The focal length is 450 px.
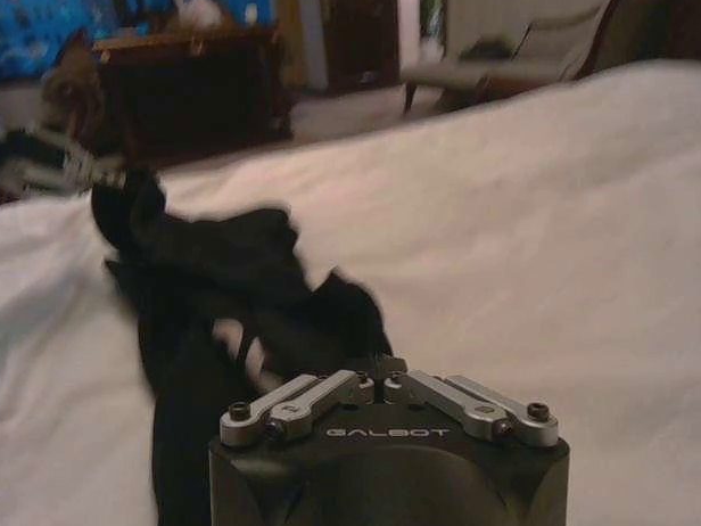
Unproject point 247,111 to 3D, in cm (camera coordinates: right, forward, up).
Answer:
(-69.2, 298.5, 102.3)

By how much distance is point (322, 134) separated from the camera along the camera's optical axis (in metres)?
3.360

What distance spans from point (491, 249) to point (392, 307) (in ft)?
0.405

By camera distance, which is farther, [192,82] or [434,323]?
[192,82]

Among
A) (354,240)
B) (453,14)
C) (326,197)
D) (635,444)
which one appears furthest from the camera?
(453,14)

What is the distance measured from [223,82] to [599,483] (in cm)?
303.6

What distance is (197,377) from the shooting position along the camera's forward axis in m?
0.265

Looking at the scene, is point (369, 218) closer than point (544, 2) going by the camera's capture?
Yes

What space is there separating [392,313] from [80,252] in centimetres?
31.6

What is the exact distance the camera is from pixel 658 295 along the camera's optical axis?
0.335m

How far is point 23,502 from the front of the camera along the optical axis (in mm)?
222

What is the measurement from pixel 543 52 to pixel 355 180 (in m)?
3.286

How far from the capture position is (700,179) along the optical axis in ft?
1.684

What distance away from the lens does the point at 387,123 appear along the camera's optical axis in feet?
11.453

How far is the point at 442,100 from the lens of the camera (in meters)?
3.995

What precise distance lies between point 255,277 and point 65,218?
0.377 metres

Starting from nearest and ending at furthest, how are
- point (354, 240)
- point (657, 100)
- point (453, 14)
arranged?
point (354, 240), point (657, 100), point (453, 14)

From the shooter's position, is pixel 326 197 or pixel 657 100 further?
pixel 657 100

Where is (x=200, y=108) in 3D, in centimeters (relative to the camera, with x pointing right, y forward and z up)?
(-95.6, 283.2, 98.7)

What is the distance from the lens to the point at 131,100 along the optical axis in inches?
103.11

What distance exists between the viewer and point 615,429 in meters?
0.251

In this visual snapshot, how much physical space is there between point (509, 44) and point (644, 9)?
1274mm

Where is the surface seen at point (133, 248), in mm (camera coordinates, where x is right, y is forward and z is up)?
(-182, 373, 12)
